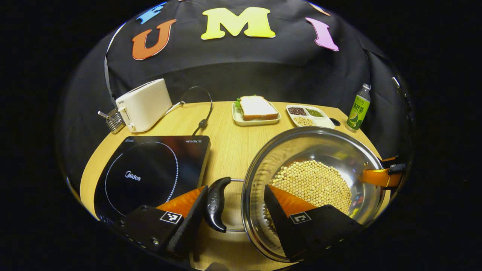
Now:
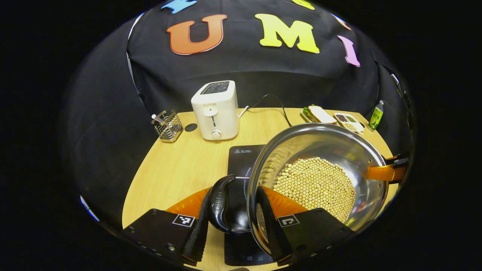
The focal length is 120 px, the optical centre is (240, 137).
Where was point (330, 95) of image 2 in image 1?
[295, 86]
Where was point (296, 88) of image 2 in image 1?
[243, 79]
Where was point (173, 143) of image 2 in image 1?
[116, 134]
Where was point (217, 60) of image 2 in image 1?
[163, 61]
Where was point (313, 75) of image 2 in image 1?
[266, 63]
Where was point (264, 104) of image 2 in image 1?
[205, 100]
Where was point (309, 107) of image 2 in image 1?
[243, 98]
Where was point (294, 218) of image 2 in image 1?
on the gripper
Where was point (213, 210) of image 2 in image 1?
on the gripper
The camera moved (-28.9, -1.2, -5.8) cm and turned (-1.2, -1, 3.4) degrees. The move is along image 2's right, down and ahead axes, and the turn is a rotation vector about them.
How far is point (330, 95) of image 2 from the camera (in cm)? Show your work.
Match in image 1: (295, 86)
Lens distortion: too large to triangulate
Depth by eye ≈ 53.7 cm
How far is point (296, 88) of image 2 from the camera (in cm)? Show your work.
Match in image 1: (243, 79)
Lens distortion: too large to triangulate
Depth by eye ≈ 52.7 cm
